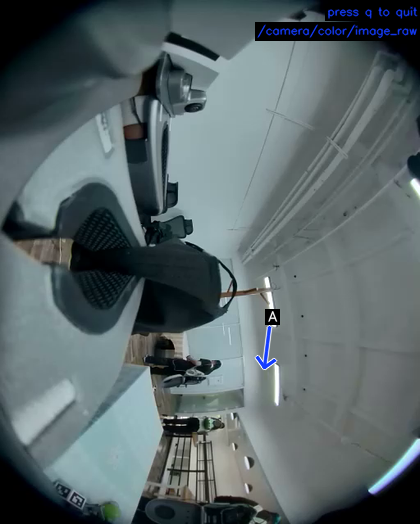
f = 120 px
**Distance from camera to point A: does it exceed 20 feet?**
no

